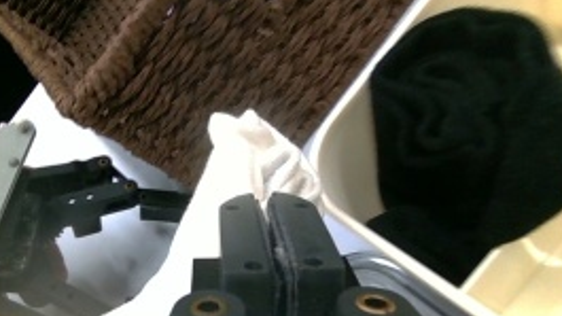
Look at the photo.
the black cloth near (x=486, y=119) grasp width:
7.1 centimetres
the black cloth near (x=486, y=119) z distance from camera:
13.0 centimetres
